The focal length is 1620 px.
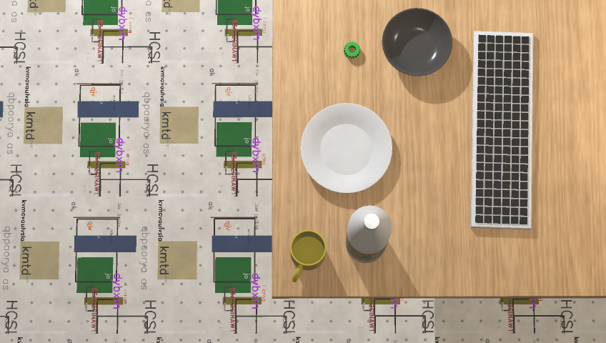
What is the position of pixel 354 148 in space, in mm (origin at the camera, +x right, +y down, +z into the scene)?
(111, -50, 3507)

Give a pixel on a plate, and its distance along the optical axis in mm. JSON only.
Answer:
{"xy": [346, 148], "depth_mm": 3507}

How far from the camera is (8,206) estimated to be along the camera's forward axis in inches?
166.63

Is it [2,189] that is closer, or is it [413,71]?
[413,71]

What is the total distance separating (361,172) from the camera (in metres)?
3.496

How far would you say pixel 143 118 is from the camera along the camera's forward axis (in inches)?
168.25

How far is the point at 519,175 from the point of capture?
11.437 ft

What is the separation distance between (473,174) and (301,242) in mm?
397

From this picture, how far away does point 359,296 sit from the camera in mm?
3455

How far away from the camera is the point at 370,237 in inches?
126.29

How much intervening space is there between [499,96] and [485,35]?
141 mm

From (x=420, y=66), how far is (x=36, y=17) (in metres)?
1.263

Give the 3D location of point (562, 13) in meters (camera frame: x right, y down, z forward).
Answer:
(0.571, -0.349, 3.565)

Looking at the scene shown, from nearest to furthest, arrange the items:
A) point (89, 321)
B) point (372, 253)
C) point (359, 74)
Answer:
point (372, 253), point (359, 74), point (89, 321)

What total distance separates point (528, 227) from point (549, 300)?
76.7 centimetres

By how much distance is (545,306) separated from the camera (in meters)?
4.183

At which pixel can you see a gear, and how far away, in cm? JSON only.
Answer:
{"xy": [351, 46], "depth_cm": 353.9}

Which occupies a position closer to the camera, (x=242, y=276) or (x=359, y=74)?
(x=359, y=74)

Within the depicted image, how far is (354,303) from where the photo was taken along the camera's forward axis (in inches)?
164.79
